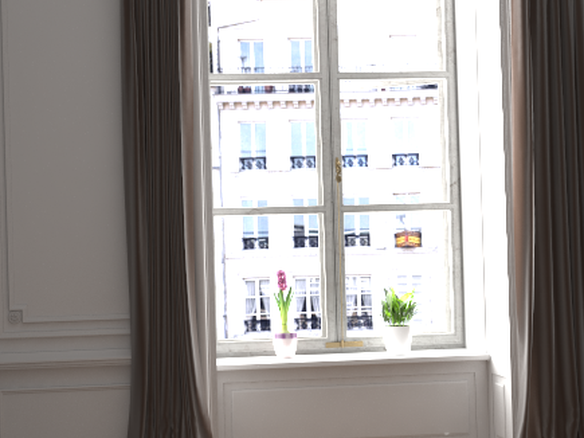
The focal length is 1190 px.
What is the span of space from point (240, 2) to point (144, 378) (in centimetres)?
459

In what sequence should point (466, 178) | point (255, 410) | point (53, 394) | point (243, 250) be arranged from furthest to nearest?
point (243, 250), point (466, 178), point (255, 410), point (53, 394)

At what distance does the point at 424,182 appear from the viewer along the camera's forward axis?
9515 millimetres

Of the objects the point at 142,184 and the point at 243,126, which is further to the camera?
the point at 243,126

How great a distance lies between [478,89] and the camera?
6.38 meters

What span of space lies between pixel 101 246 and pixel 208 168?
64 cm

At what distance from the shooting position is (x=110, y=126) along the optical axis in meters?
5.70

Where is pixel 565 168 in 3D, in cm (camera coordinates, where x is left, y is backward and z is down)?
(-136, -599, -25)

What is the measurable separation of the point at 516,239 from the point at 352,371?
1094mm

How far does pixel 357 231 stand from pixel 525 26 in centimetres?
375

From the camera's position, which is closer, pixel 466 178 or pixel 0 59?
pixel 0 59

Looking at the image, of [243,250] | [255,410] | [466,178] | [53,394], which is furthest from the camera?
[243,250]

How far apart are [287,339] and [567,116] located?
182cm

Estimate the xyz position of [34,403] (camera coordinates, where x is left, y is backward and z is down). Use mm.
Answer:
(1229, -5596, 880)

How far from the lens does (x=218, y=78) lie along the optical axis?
646cm

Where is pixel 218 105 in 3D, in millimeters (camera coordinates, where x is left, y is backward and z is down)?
(585, -9353, -895)

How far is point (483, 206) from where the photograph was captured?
250 inches

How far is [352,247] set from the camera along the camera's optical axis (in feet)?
31.1

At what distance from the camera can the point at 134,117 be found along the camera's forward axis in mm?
5606

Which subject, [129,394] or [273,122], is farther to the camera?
[273,122]

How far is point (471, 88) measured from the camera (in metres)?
6.46

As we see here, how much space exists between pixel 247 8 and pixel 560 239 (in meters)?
4.27

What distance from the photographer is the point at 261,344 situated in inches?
254
